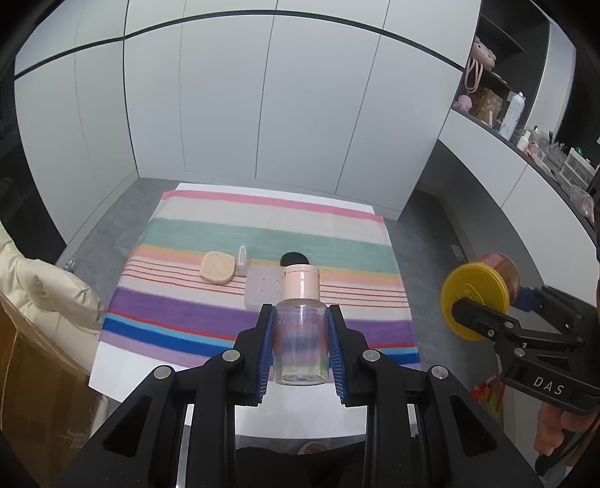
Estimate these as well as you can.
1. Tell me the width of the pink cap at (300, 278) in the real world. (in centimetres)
Roughly 1.9 centimetres.
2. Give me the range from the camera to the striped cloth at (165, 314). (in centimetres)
Approximately 32.5 centimetres.
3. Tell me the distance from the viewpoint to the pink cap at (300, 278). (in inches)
Looks like 4.6 inches.
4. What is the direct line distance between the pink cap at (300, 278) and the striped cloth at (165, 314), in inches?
12.4 inches or so.
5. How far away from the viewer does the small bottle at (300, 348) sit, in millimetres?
It's 101 millimetres away.
